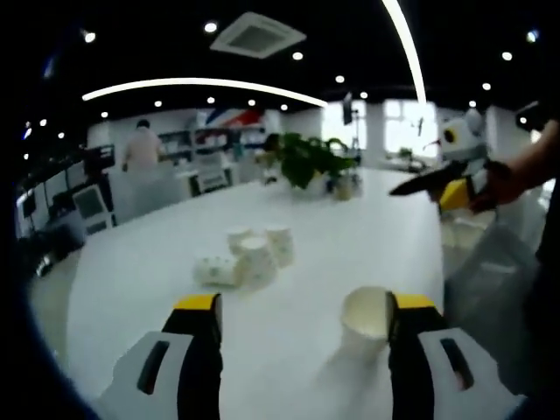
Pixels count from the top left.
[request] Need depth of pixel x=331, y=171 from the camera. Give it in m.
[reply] Approximately 0.812 metres.
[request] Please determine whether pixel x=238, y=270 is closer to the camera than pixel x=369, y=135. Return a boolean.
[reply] True
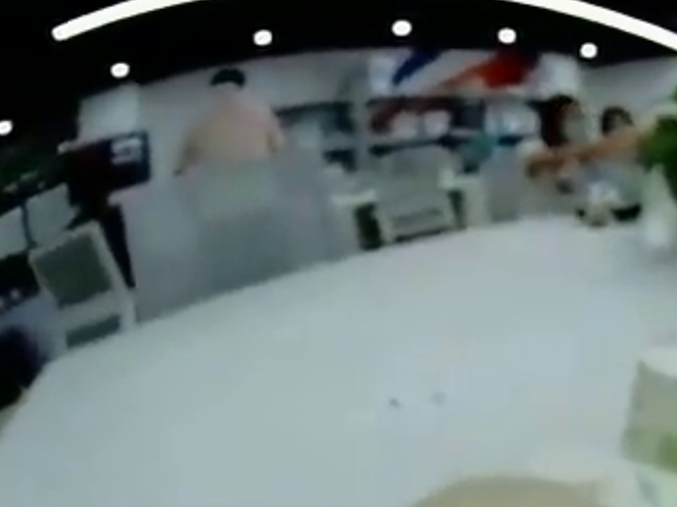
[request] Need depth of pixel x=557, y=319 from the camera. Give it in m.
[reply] Approximately 0.429 metres.
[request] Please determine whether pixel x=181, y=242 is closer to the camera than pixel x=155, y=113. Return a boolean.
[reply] True
